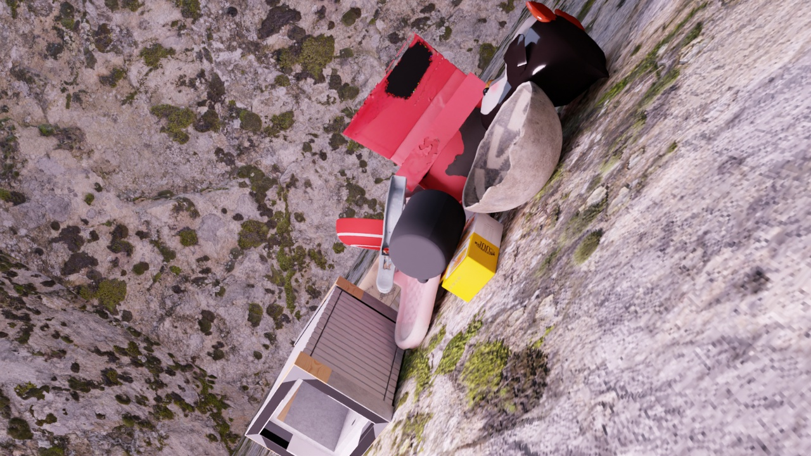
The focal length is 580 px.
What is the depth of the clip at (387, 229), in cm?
81.9
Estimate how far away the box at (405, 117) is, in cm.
104.3
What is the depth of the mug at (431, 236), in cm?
77.5
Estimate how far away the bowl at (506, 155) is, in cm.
74.1
